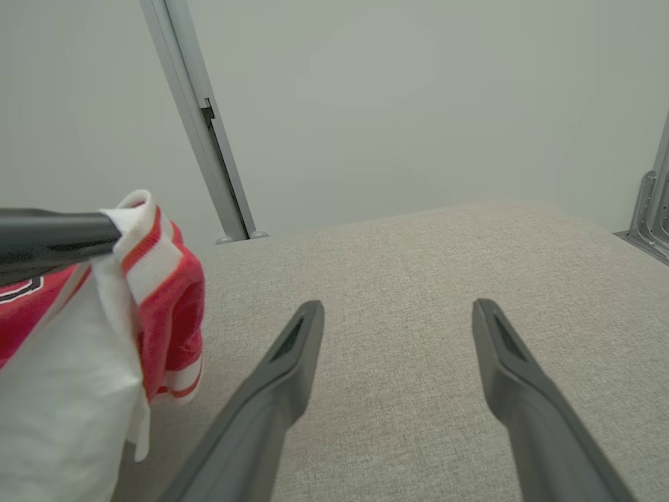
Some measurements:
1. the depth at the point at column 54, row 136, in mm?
740
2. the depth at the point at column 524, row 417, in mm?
64
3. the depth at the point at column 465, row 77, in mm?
721
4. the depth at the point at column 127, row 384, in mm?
126
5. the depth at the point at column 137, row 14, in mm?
663
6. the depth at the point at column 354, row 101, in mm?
735
